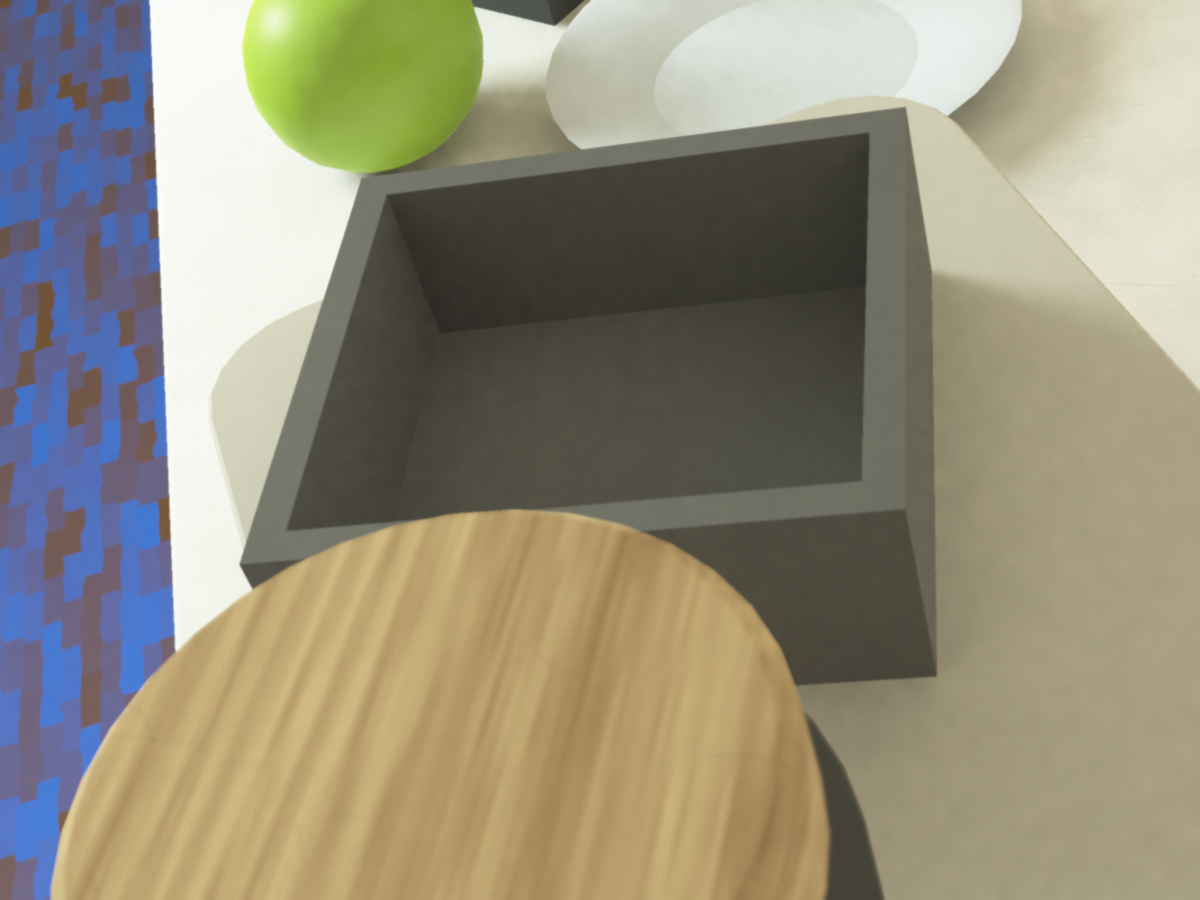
Q: If you stretched a string from the tray at <646, 371> straight to the plate at <763, 61>, how long would it be? Measure in centimeters.
A: about 36.9 cm
Q: Let me know the depth of the plate at <763, 61>. Measure in centimeters.
A: about 70.3 cm
Q: distance from camera to the tray at <646, 371>? Measure in centimeters.
A: about 35.8 cm
Q: How far is pixel <920, 242> from where the picture was taken? Measure in centimeters.
A: about 34.4 cm
Q: How far into the scene is pixel <221, 639>, counting from the camera? Measure in centimeters.
A: about 17.8 cm
